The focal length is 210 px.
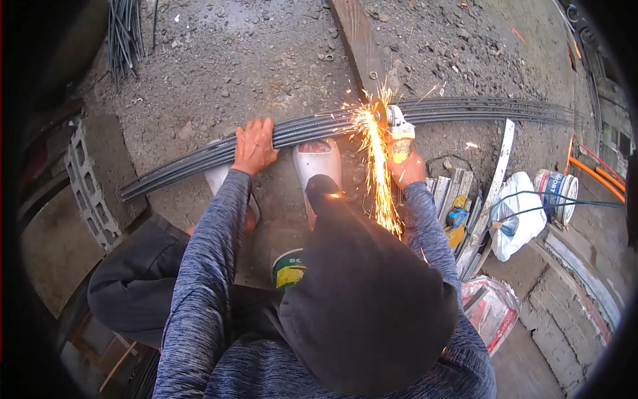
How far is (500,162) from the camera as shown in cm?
56.4

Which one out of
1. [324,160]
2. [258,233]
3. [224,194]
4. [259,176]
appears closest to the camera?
[224,194]

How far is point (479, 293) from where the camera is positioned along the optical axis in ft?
2.067

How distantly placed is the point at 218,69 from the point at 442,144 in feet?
2.472

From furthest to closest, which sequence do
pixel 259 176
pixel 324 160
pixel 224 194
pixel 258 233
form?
1. pixel 258 233
2. pixel 259 176
3. pixel 324 160
4. pixel 224 194

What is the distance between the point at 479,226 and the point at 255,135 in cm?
82.4

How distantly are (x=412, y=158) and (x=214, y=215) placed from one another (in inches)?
17.39

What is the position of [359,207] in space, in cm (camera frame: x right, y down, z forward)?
(9.4, 2.4, 65.2)

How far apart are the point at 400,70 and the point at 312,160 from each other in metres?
0.394

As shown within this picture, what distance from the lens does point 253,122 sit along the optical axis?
43.2cm

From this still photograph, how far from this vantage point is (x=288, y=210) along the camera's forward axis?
2.031 ft

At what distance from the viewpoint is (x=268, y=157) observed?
1.483 feet

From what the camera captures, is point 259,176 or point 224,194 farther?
point 259,176

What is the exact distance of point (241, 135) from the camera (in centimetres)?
41.9

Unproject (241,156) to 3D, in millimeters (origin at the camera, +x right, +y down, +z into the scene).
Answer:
(-197, -97, 421)

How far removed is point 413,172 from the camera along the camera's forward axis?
1.469 feet

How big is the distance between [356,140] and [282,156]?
0.212m

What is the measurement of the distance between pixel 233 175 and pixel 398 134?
1.227 ft

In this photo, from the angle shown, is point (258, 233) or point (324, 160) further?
point (258, 233)

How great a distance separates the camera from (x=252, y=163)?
1.403 feet

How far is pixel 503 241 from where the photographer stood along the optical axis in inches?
22.20

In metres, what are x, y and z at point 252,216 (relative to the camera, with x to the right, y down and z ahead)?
(-0.222, 0.046, 0.560)
